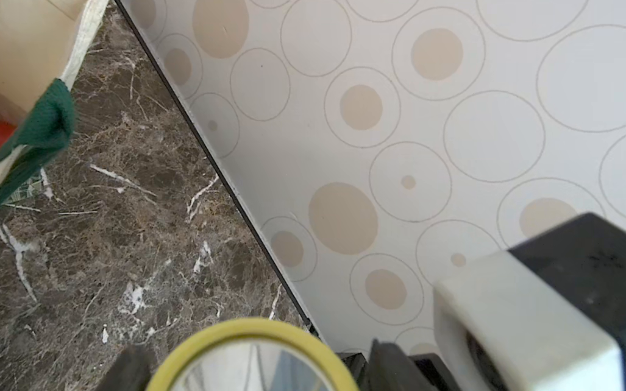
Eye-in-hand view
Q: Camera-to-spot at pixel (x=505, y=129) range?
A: 50 cm
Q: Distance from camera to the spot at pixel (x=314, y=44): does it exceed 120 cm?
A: no
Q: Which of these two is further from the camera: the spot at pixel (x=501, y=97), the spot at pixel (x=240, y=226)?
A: the spot at pixel (x=240, y=226)
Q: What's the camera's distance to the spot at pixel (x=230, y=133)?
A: 65 cm
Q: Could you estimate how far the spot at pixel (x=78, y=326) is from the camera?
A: 35 cm
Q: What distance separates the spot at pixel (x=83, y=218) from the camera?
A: 39 cm
